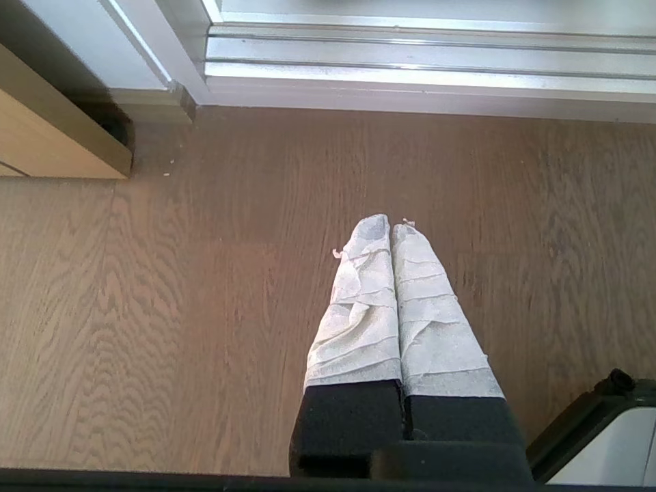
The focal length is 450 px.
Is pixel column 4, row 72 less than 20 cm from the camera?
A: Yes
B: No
B: No
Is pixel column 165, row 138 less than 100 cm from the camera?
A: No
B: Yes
B: Yes
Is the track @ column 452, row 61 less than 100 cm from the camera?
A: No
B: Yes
B: Yes
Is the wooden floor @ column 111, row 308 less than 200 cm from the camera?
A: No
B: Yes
B: Yes
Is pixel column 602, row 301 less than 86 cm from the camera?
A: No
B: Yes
B: Yes
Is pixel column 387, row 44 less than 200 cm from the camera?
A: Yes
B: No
A: Yes
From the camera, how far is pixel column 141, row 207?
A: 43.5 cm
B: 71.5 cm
B: 71.5 cm
